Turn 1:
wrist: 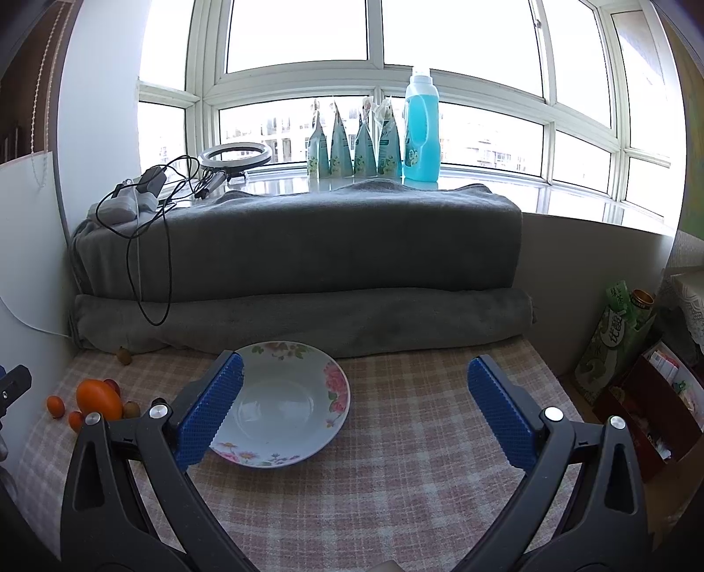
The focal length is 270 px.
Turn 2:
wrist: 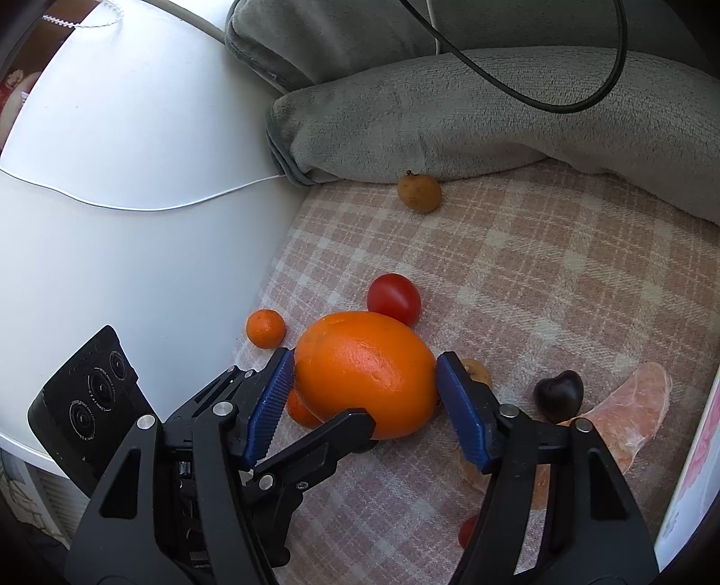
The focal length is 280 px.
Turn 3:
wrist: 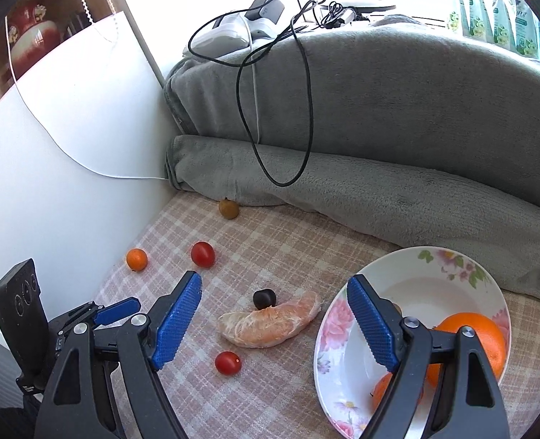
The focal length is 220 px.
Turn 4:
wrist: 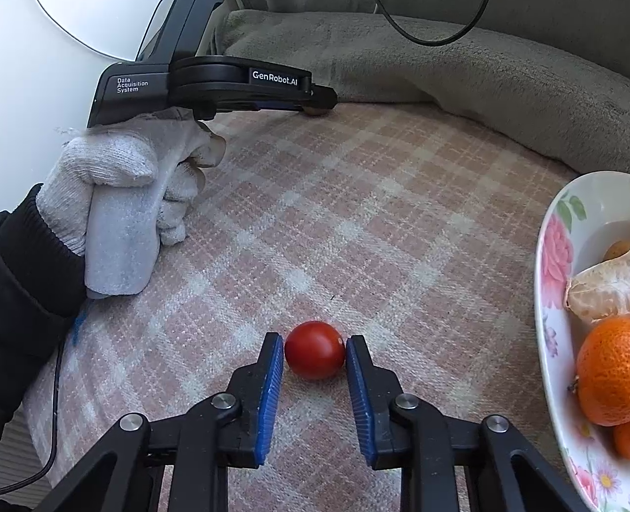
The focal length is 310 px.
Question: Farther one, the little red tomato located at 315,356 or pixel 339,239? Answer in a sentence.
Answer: It would be pixel 339,239.

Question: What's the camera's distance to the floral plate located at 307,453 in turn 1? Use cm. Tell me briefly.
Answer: Approximately 20.4cm.

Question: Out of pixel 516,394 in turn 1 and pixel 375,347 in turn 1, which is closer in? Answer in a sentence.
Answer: I'd say pixel 516,394 in turn 1.

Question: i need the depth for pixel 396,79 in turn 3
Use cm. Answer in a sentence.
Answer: I'd say 13.2cm.

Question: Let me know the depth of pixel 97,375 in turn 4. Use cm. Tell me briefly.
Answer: About 14.8cm.

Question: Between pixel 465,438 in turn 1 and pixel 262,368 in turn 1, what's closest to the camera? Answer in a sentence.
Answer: Pixel 465,438 in turn 1 is closest.

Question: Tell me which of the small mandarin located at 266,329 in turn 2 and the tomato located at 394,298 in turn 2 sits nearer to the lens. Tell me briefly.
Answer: The tomato, by the look of it.

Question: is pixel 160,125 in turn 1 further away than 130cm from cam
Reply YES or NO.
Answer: NO

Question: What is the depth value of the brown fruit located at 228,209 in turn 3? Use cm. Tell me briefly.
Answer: Depth: 30.6cm.

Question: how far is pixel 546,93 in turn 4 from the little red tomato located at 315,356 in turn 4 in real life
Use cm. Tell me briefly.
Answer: roughly 19.7cm

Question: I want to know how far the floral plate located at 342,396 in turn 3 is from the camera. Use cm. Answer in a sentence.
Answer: That's 12.0cm.

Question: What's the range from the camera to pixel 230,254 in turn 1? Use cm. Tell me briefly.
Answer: 34.6cm, roughly.

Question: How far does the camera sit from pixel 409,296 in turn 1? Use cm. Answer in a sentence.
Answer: That's 36.4cm.

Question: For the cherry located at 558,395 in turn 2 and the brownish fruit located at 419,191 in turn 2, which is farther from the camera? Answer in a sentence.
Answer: The brownish fruit is more distant.

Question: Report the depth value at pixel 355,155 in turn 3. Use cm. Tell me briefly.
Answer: 22.1cm or so.

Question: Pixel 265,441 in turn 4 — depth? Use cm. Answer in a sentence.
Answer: It's about 6.9cm away.

